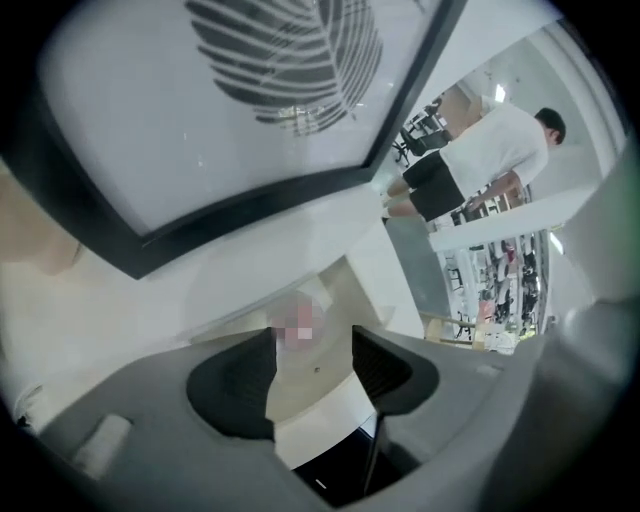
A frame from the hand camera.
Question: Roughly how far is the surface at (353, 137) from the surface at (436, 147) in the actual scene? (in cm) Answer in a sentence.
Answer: The distance of the surface at (353, 137) from the surface at (436, 147) is about 323.1 cm.

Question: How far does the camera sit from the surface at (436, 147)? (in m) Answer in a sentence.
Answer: From the viewpoint of this photo, the surface at (436, 147) is 1.865 m away.

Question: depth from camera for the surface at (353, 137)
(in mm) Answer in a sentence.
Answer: Along the camera's viewing axis, the surface at (353, 137) is 64 mm out.

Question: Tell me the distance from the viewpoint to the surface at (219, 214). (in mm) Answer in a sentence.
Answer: In camera coordinates, the surface at (219, 214) has a depth of 52 mm.

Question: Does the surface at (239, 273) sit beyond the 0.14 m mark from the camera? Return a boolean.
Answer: False

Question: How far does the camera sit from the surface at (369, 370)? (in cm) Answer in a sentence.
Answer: The estimated depth of the surface at (369, 370) from the camera is 6.8 cm.

